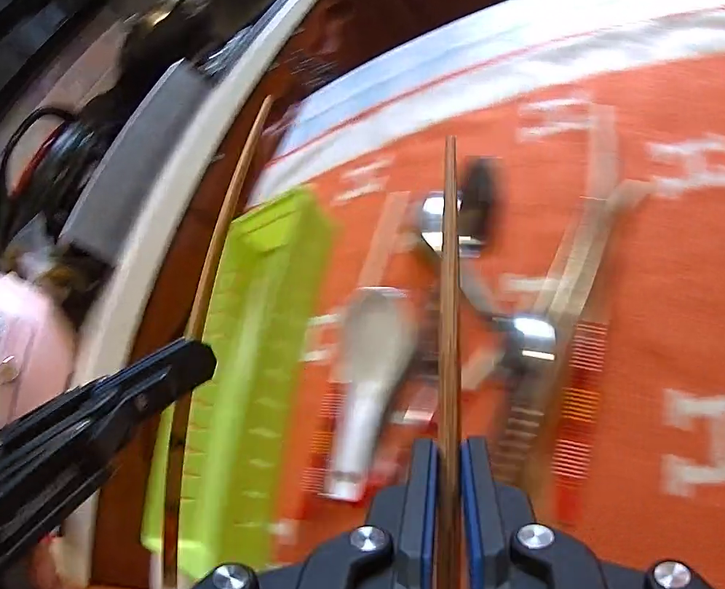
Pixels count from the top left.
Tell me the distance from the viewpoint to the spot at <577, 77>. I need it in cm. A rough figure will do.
about 27 cm
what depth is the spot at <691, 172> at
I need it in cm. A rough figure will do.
about 18 cm
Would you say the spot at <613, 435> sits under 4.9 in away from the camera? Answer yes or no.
no
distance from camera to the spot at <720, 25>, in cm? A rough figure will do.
about 21 cm
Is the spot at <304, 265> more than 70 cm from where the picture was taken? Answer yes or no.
no
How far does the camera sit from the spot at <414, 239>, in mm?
about 297 mm
